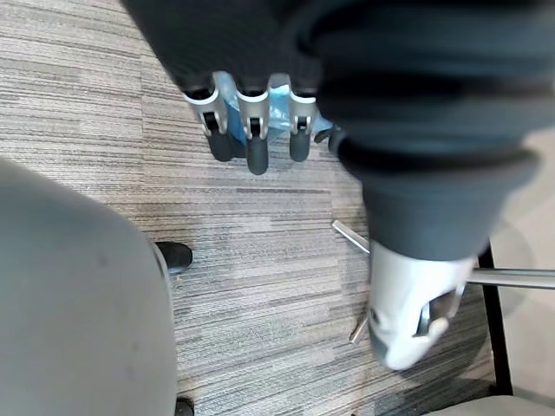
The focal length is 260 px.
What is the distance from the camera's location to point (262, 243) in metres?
0.631

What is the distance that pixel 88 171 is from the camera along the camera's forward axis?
0.500 meters

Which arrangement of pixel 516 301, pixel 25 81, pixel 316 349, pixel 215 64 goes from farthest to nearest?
1. pixel 516 301
2. pixel 316 349
3. pixel 25 81
4. pixel 215 64

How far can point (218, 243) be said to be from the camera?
58.5cm

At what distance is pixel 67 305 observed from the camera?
98 mm

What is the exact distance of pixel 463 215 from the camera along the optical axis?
54 millimetres

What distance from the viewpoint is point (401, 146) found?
0.165 ft

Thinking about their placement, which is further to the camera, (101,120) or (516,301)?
(516,301)

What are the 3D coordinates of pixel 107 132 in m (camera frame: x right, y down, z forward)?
(-0.356, -0.167, 0.525)

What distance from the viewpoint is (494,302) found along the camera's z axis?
918mm

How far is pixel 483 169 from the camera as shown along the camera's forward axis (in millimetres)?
48

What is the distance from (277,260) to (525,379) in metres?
0.881

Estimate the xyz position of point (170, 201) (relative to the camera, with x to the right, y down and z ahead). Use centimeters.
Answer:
(-24.5, -3.0, 55.5)

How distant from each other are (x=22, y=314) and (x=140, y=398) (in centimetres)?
6.8

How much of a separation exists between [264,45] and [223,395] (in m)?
0.651

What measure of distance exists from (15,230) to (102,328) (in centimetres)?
5.0

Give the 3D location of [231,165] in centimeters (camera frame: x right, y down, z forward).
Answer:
(-13.1, -11.8, 62.6)

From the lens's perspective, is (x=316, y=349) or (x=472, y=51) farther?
(x=316, y=349)

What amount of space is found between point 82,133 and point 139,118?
10.7cm

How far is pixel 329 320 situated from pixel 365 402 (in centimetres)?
24.1

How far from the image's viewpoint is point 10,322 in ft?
0.258

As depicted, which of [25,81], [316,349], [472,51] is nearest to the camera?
[472,51]

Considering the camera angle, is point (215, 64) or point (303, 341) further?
point (303, 341)
